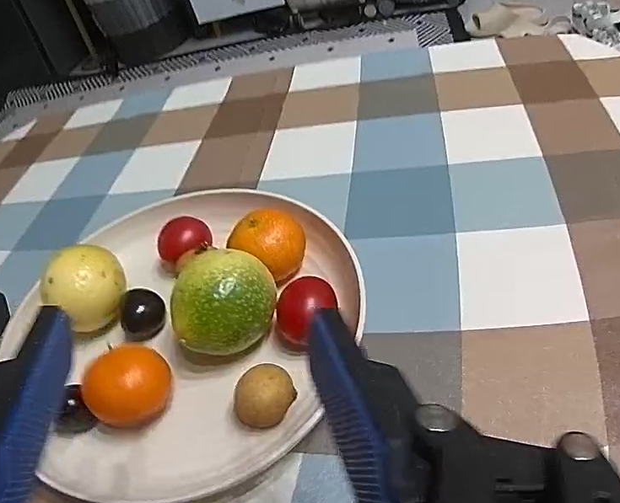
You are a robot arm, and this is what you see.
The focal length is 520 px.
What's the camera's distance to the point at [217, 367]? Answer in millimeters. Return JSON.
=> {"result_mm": 267}
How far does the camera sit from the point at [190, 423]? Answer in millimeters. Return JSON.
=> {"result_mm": 245}
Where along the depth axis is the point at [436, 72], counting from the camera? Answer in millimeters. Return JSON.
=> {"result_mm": 448}
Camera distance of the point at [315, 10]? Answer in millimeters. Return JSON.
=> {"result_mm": 2089}
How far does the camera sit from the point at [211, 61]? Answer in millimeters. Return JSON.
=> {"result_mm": 2004}
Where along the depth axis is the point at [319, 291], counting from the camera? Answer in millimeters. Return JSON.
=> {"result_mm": 255}
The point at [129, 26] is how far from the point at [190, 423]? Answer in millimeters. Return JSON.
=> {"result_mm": 2350}
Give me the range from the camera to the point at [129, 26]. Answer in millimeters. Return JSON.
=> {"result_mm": 2153}
